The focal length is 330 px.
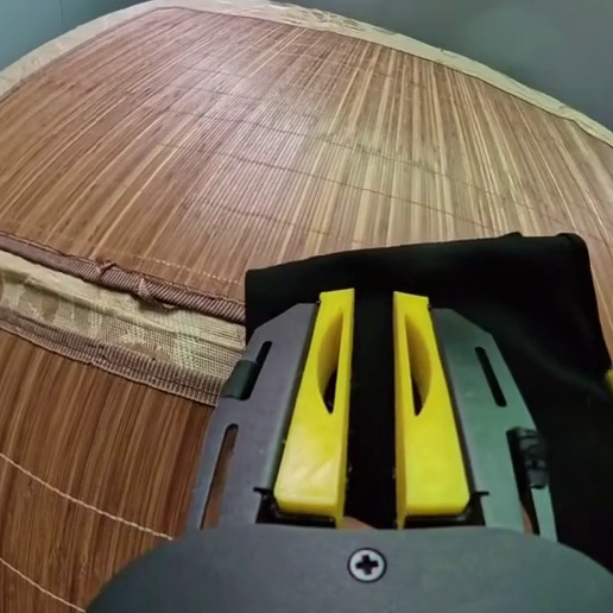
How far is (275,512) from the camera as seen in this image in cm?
6.4

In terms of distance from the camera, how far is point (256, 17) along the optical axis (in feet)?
2.098

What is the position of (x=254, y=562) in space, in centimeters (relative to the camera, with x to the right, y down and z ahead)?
(-1.1, 4.3, 4.8)

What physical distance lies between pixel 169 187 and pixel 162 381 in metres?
0.190

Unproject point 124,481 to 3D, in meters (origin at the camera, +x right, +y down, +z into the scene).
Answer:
(-0.110, 0.100, 0.168)

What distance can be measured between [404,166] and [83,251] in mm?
338

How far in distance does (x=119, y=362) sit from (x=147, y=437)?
51 millimetres

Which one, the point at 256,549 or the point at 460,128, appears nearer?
the point at 256,549

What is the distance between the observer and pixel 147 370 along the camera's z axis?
0.199 meters

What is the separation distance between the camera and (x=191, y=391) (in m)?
0.195

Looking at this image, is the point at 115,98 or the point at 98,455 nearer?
the point at 98,455

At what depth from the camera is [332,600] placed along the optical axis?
4.1 cm

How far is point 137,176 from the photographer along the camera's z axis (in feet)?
0.986

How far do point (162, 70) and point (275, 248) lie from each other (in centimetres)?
41.9

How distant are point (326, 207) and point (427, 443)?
26.4 centimetres

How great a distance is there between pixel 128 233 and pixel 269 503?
265mm

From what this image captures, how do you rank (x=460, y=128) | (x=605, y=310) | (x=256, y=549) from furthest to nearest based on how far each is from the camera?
(x=460, y=128) > (x=605, y=310) > (x=256, y=549)

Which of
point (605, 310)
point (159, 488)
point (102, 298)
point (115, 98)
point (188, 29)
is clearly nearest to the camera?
point (159, 488)

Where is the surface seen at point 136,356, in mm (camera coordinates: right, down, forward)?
(-110, 32, 202)

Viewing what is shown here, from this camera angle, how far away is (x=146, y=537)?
154 millimetres

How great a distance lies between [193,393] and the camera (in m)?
0.194

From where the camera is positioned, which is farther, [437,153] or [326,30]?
[326,30]

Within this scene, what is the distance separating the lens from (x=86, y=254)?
247 millimetres
